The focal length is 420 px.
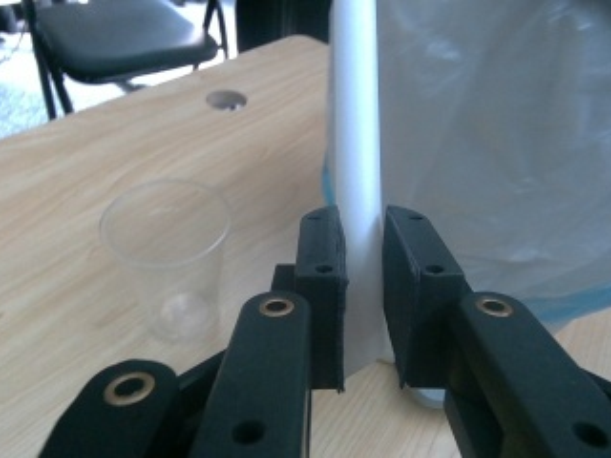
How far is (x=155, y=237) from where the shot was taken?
27.3 centimetres

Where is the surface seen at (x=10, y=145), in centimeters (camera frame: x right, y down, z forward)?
(-28.5, -8.0, 41.0)

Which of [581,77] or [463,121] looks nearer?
[581,77]

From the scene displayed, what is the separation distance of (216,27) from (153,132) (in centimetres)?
76.9

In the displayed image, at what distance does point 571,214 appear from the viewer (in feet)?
0.495

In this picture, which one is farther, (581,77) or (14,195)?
(14,195)

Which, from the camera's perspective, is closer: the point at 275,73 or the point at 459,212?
the point at 459,212

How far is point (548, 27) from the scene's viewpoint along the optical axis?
11.4 cm

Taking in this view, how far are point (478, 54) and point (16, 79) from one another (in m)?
1.910

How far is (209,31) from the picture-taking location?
1066mm

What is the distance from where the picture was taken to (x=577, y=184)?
0.142 meters

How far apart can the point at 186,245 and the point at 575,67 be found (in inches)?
9.86

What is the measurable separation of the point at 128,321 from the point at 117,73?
0.792 m

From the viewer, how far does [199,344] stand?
28.4cm

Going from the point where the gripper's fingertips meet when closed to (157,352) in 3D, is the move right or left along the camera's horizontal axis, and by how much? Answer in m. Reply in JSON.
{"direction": "left", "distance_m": 0.112}

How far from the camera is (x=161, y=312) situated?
10.03 inches

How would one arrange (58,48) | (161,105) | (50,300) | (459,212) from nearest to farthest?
(459,212)
(50,300)
(161,105)
(58,48)

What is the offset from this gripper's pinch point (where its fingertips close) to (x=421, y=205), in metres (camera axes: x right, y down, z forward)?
(0.035, -0.018, 0.061)

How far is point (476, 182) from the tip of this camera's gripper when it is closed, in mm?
71

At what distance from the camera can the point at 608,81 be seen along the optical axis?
0.118 meters

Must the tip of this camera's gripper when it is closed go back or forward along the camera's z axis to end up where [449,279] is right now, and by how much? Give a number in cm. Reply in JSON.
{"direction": "back", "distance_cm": 3.8}

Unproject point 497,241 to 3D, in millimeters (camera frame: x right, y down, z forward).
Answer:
(79, 5, 168)

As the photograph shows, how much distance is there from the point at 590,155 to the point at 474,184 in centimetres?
3.9

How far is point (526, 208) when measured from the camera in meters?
0.154

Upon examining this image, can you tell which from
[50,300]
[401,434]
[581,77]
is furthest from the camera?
[50,300]

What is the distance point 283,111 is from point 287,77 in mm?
90

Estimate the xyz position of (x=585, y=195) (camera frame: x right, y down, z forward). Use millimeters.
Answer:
(101, -12, 145)
